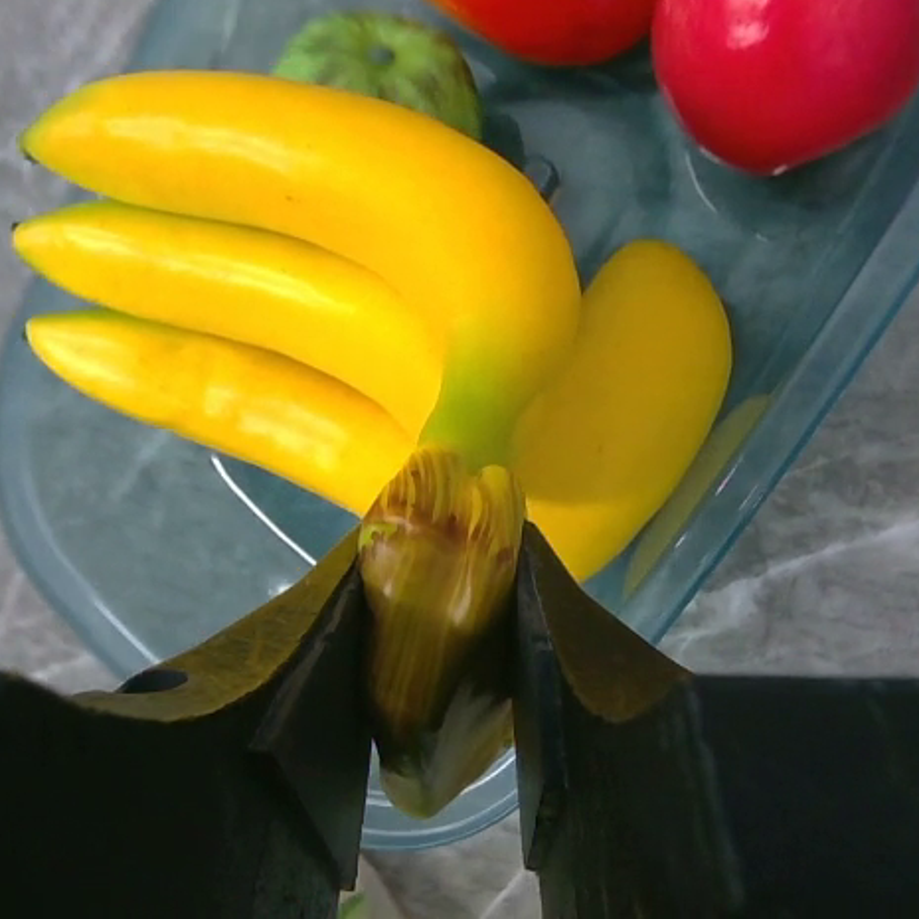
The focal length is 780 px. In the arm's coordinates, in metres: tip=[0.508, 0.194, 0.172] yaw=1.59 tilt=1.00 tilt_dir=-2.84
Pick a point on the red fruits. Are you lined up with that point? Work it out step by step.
Red fruits: pixel (783, 52)
Going straight down, the gripper lands at: (582, 521)
Error right in the picture ≈ 0.061 m
Error up in the picture ≈ 0.126 m
Picture right, in the arm's axes = (cos(yaw), sin(yaw)) = (cos(1.59), sin(1.59)) = (-0.019, 1.000)
Picture up, in the arm's axes = (-sin(yaw), cos(yaw)) = (-1.000, -0.019)
Move = error right × picture right + error up × picture up = 0.061 × (-0.019, 1.000) + 0.126 × (-1.000, -0.019) = (-0.127, 0.059) m
Goal = tip + move = (0.508, 0.194) + (-0.127, 0.059) = (0.381, 0.253) m
Length of the move = √((-0.127)² + 0.059²) = 0.140 m
Lined up (within 0.02 m)? 0.140 ≥ 0.02, so no
